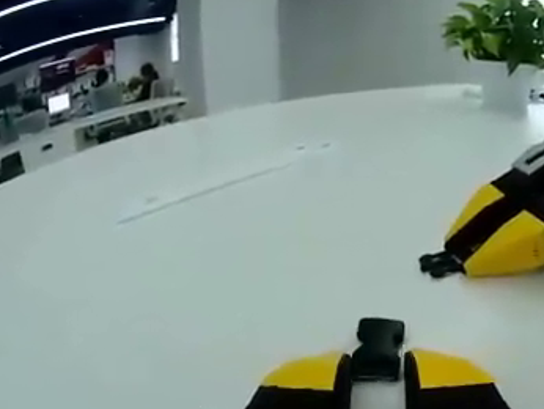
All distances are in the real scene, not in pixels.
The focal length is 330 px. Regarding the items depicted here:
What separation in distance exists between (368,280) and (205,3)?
7.164 ft

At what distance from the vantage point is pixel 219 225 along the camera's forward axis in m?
0.260

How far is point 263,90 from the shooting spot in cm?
224.6

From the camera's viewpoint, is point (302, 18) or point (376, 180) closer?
point (376, 180)

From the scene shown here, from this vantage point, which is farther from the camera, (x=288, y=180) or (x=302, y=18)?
(x=302, y=18)

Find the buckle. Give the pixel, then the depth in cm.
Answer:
[379,346], 12.0 cm

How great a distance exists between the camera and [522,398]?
8.2cm

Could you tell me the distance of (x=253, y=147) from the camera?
475 mm

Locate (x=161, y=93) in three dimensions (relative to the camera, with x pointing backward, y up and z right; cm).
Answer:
(-312.0, 106.9, -116.9)

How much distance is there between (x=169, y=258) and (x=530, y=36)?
0.852 meters

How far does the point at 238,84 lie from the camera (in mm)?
2153

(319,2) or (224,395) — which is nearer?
(224,395)

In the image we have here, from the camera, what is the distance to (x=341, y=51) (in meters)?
2.744

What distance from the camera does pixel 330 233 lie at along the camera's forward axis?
8.75 inches

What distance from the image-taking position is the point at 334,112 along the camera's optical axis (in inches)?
26.95

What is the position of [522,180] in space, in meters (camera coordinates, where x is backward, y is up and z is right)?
(-0.158, 0.015, 0.147)

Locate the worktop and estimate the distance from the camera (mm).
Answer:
[132,323], 165 mm

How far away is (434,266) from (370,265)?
1.46 inches

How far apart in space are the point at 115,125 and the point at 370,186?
127.54 inches
